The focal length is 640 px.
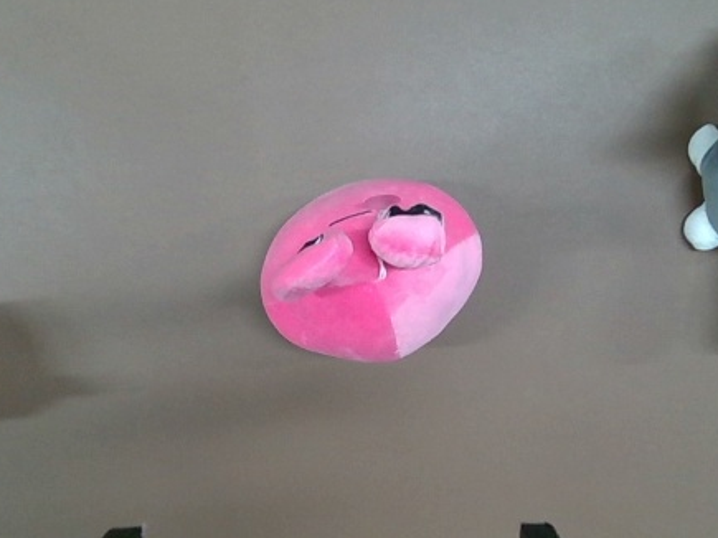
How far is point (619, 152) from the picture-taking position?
58.3cm

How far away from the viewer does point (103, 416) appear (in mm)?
653

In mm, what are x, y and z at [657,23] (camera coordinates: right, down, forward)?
(264, -216, 566)

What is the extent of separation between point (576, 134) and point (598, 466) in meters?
0.326

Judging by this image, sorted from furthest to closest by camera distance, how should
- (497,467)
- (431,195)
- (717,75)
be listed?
(497,467) > (717,75) > (431,195)

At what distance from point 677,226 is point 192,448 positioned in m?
0.523

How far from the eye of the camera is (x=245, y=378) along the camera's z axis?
0.637 m

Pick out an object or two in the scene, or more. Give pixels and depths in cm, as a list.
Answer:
- pink toy (372, 271): 45.5 cm

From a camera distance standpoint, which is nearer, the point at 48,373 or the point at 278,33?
the point at 278,33

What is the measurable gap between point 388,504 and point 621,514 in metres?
0.238

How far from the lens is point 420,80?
587 millimetres

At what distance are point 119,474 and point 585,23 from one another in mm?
631

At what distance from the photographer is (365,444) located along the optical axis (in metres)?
0.638

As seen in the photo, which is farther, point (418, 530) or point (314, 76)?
point (418, 530)

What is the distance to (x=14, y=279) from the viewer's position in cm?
63.9

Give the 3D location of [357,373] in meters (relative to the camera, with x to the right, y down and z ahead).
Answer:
(-0.001, 0.104, 0.628)

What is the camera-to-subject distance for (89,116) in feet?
2.011

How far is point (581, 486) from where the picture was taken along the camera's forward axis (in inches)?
24.72
